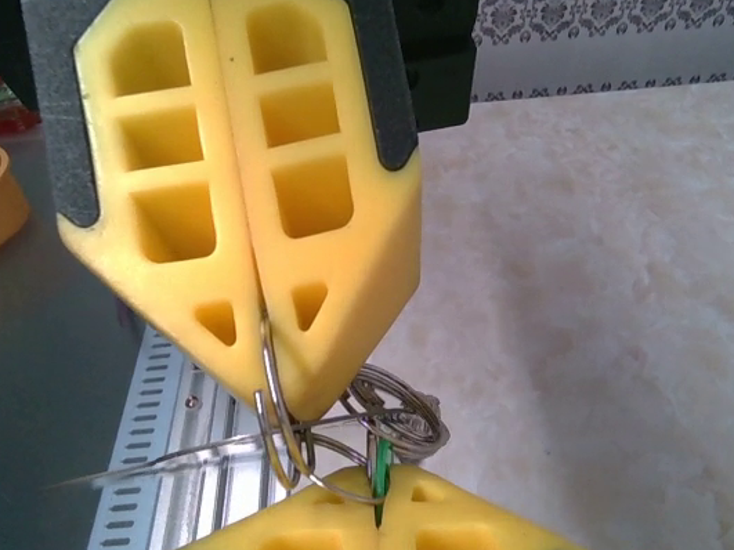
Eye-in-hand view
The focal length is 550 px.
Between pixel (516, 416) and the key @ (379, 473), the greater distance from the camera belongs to pixel (516, 416).
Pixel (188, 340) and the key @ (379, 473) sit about 36 mm from each other.
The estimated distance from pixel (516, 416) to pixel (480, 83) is 481 mm.
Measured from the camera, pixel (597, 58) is 690 mm away.
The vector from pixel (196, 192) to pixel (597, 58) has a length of 741 mm.
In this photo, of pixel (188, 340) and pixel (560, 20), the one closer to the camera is pixel (188, 340).
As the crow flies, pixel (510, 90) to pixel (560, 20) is 100 mm.
